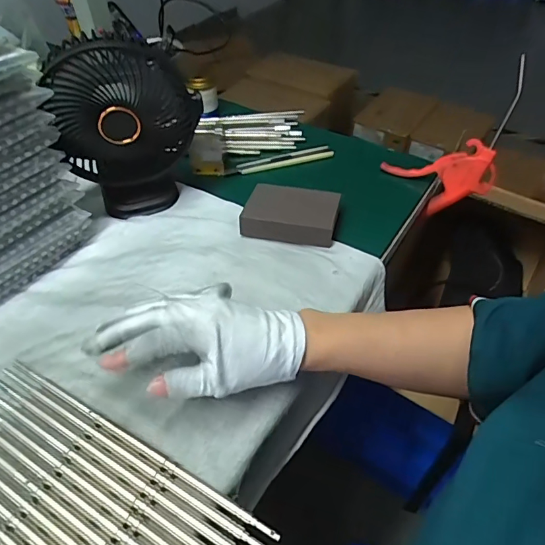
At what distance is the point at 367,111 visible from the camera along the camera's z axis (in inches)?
49.96

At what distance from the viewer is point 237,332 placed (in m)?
0.313

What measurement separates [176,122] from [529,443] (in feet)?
1.352

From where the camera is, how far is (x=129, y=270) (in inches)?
17.90

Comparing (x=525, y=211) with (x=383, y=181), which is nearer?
(x=383, y=181)

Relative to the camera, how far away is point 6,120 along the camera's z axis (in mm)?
357

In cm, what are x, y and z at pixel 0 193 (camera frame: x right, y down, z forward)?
(-23.7, -6.9, 38.5)

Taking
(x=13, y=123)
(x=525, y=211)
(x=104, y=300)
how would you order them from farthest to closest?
(x=525, y=211) → (x=104, y=300) → (x=13, y=123)

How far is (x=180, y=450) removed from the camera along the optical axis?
0.324m

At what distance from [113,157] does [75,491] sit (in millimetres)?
331

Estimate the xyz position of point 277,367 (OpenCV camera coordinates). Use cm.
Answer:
(0.4, 7.0, 32.6)

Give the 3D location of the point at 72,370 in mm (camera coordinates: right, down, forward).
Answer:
(-171, 84, 378)

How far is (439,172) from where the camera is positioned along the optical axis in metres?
0.512

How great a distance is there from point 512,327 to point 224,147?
16.38 inches

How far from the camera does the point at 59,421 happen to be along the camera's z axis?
1.129 ft

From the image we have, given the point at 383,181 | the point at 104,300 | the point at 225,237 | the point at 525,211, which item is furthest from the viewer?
the point at 525,211

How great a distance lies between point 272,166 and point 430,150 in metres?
0.801

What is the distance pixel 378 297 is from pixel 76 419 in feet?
0.971

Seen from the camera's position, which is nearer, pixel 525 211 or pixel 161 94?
pixel 161 94

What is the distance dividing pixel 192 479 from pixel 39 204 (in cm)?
28.9

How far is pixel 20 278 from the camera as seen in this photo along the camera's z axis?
0.446 meters

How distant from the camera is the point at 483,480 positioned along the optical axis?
0.238 metres

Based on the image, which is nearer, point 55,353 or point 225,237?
point 55,353
